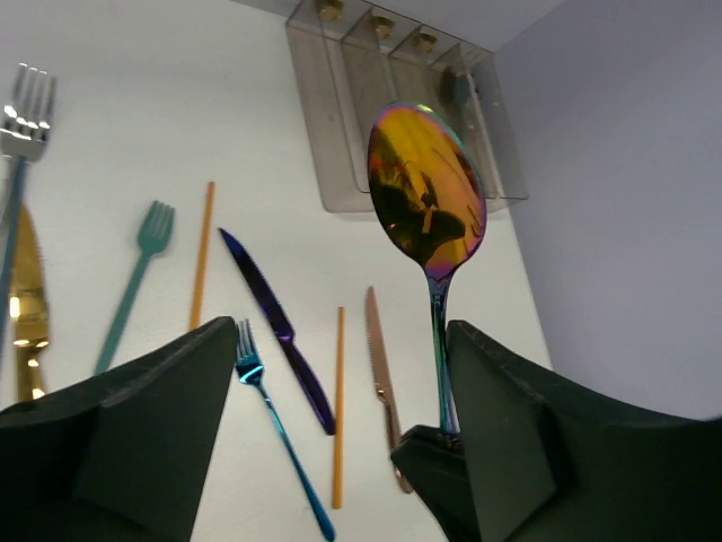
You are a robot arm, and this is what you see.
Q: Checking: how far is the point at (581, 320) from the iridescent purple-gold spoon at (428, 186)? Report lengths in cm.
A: 64.3 cm
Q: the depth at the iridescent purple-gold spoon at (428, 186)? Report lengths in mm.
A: 123 mm
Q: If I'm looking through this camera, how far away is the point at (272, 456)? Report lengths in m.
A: 0.374 m
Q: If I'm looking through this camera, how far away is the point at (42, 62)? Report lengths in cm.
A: 33.3 cm
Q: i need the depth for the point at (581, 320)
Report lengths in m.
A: 0.671 m
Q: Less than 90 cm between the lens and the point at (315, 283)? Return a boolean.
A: True
